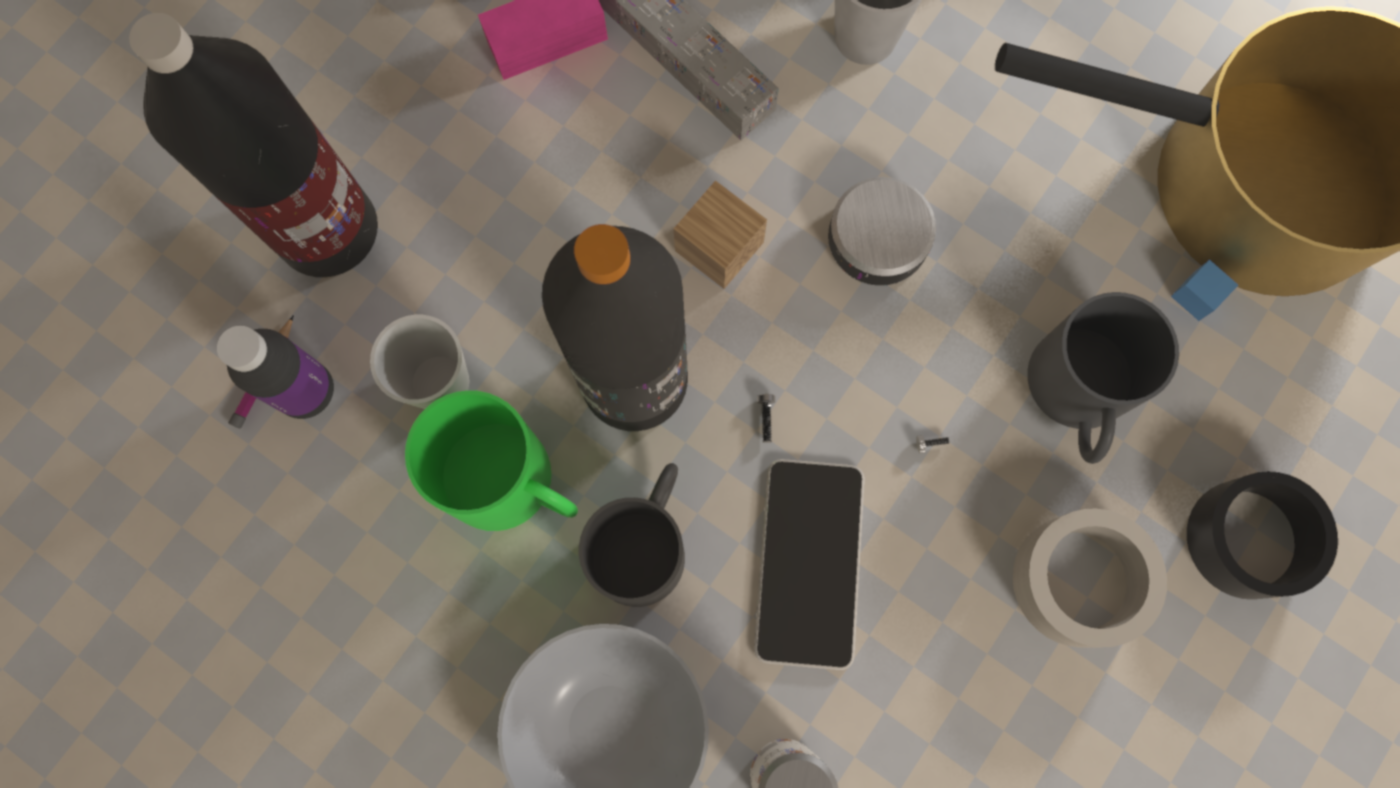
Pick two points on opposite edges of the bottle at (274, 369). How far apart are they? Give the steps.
Actual size ≈ 4.8 cm
Edges: (258, 398), (291, 341)
Size in pixels = √((291 - 258)² + (398 - 341)²) = 66 px
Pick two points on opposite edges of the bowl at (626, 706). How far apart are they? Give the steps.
Actual size ≈ 14.8 cm
Edges: (502, 706), (705, 706)
Size in pixels = 705 - 502 = 203 px
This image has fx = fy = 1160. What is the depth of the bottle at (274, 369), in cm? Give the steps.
Depth = focal length · actual size / size in pixels = 1160 · 4.8 / 66 = 84.4 cm
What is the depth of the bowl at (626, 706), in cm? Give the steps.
Depth = focal length · actual size / size in pixels = 1160 · 14.8 / 203 = 84.6 cm
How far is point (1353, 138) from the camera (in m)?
0.986
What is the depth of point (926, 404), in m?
0.941
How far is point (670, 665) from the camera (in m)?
0.863
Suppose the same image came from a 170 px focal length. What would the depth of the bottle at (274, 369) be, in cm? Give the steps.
Depth = focal length · actual size / size in pixels = 170 · 4.8 / 66 = 12.4 cm
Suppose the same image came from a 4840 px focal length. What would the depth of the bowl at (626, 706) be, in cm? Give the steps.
Depth = focal length · actual size / size in pixels = 4840 · 14.8 / 203 = 352.9 cm
